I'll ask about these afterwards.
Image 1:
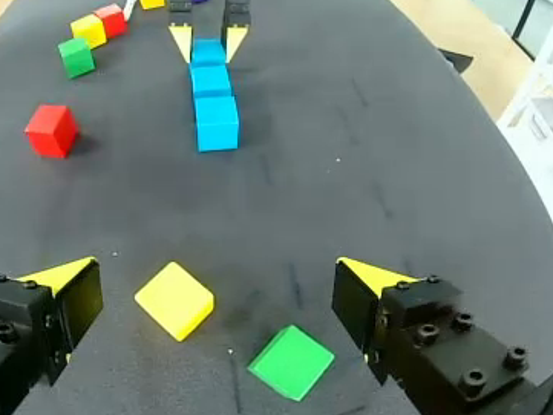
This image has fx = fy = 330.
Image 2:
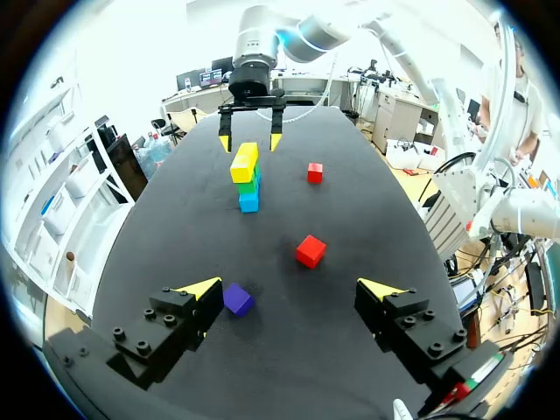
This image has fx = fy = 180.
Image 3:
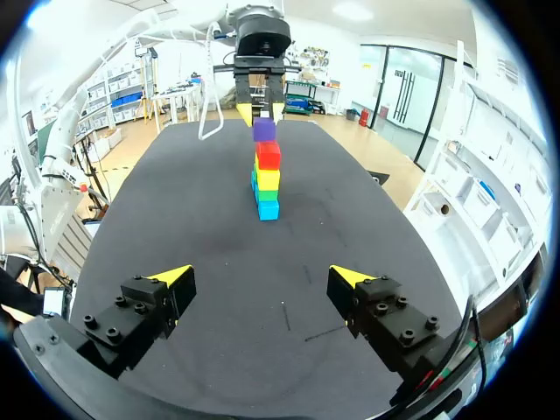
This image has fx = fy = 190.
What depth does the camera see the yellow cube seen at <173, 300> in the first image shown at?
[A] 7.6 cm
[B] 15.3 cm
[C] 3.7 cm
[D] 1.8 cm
B
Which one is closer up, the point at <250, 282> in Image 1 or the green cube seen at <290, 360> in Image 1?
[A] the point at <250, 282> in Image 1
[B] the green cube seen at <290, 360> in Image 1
B
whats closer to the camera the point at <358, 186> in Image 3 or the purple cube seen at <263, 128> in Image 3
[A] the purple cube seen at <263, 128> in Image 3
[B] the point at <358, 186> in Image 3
A
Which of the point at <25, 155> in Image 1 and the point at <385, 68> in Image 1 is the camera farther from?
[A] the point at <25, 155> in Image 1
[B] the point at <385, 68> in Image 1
B
